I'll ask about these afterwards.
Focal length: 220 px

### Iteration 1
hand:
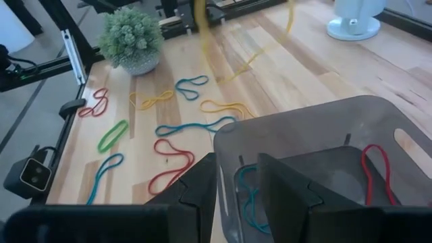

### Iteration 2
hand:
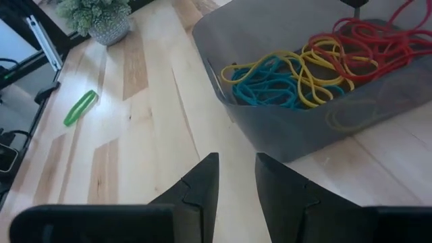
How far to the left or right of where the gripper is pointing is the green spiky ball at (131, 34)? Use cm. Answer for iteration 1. left 18.7 cm
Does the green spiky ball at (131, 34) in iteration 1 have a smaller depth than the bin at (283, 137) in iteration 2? no
